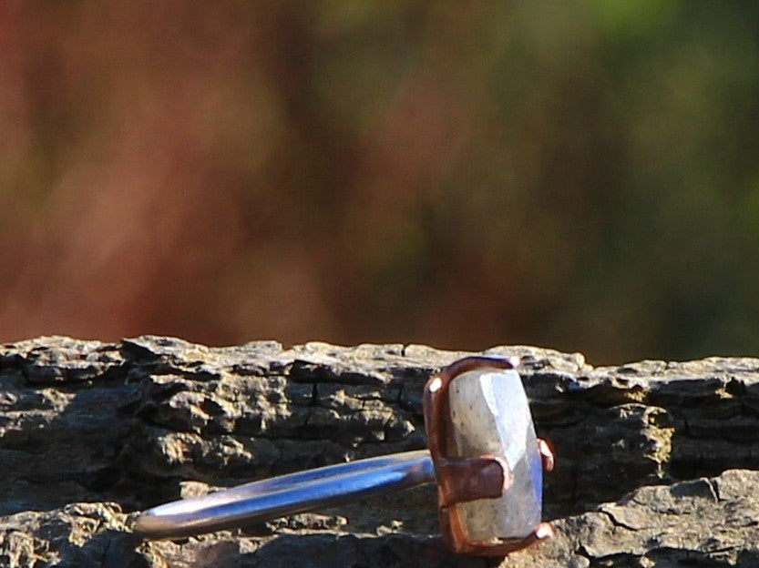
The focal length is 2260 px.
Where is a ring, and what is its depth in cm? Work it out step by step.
Pixel: (455, 457)
Edge pixels: (134, 526), (546, 442)
Span in the image = sqrt((546 - 134)^2 + (526 - 442)^2) = 420 px
Actual span: about 2.6 cm
Distance = focal length * actual span / span in the image = 2260 * 2.6 / 420 = 14.0 cm
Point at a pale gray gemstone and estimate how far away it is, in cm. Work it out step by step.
Pixel: (506, 438)
Edge pixels: (486, 369), (511, 536)
Span in the image = sqrt((511 - 486)^2 + (536 - 369)^2) = 169 px
Actual span: about 1.1 cm
Distance = focal length * actual span / span in the image = 2260 * 1.1 / 169 = 14.7 cm
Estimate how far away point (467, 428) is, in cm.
14.2
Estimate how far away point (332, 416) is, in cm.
15.9
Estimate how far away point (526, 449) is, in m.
0.143
